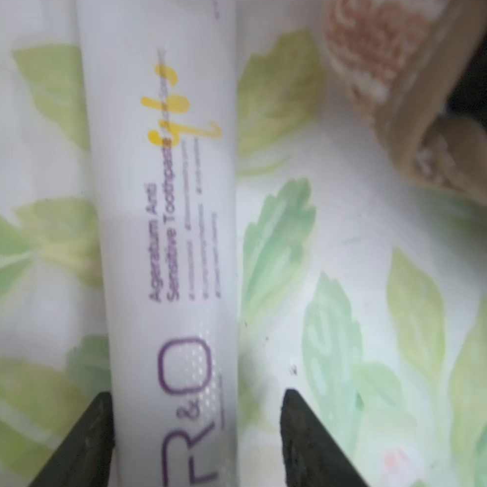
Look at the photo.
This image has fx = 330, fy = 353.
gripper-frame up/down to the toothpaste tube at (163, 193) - 5.9 centimeters up
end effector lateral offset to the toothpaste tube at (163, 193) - 1.0 centimeters to the left
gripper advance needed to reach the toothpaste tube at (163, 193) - 1.1 centimeters
